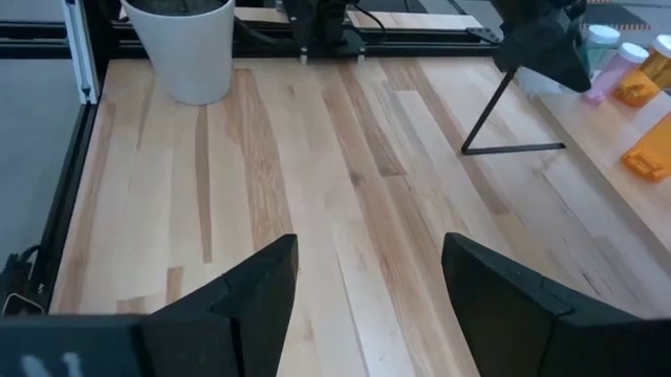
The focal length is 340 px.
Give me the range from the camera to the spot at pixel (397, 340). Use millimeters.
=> About 335 millimeters from the camera.
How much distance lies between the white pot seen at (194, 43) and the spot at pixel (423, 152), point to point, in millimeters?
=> Approximately 338 millimeters.
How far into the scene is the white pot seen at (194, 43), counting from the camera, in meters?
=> About 0.412 meters from the camera.
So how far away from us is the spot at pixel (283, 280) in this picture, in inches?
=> The depth is 3.4 inches.
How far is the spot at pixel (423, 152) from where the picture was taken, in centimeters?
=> Somewhere near 50.6 centimeters.
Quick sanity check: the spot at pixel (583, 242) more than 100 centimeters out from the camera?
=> No
